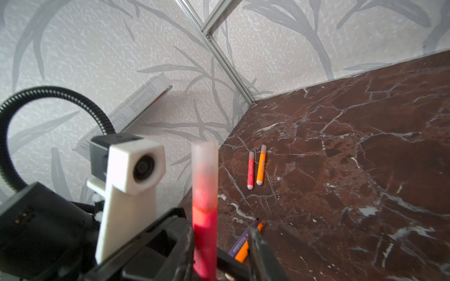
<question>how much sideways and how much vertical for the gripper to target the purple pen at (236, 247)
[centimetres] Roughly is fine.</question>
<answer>4 centimeters to the right, 25 centimeters down</answer>
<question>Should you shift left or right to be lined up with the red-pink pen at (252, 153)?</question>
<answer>right</answer>
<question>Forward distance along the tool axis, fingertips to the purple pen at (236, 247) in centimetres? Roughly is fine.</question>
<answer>14 centimeters</answer>
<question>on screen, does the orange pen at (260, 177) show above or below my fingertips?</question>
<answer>above</answer>
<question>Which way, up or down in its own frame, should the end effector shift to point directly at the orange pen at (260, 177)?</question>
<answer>down</answer>
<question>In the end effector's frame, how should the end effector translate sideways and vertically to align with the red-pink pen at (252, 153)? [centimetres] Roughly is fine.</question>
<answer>11 centimeters to the right, 18 centimeters down</answer>
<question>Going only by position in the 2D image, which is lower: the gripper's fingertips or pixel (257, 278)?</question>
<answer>pixel (257, 278)</answer>
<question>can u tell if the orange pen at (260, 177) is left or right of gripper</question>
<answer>right</answer>
